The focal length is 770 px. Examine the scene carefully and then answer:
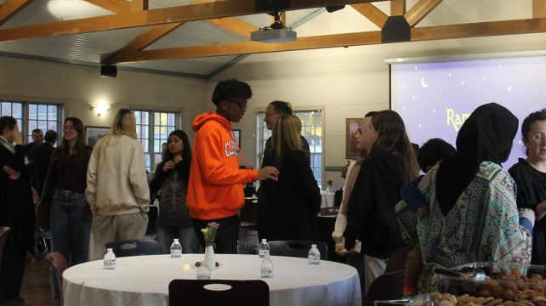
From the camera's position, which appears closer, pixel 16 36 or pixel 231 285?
pixel 231 285

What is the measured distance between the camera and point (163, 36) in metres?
12.5

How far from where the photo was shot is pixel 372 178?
432 centimetres

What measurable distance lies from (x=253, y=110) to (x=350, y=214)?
1044 centimetres

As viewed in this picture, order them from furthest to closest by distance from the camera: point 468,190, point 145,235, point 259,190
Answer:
point 145,235 > point 259,190 > point 468,190

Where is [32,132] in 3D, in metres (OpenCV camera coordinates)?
(-3.51, -0.30, 11.35)

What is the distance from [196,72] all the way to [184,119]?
0.96m

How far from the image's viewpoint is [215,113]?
4.85 meters

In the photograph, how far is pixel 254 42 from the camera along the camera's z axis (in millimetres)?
12243

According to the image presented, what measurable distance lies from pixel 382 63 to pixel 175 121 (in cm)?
411

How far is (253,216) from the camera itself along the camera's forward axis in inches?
340

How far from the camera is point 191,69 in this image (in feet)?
48.6

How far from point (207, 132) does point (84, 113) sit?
28.5ft

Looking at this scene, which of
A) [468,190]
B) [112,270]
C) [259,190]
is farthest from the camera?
[259,190]

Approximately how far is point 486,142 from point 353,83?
10975 mm

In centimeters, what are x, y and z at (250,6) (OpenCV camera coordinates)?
(-26, -168, 886)

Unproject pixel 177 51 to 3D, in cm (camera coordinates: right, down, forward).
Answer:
(-151, -160, 1224)

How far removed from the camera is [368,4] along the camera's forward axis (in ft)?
36.3

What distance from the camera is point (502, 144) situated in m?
2.81

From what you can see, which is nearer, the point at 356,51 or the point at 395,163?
the point at 395,163

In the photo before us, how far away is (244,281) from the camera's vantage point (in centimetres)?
326

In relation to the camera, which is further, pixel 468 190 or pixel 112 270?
pixel 112 270

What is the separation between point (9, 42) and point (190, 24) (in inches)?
110
